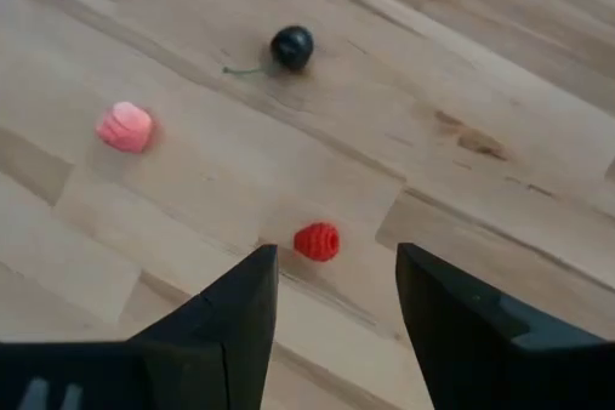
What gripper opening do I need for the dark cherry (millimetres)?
about 22 mm
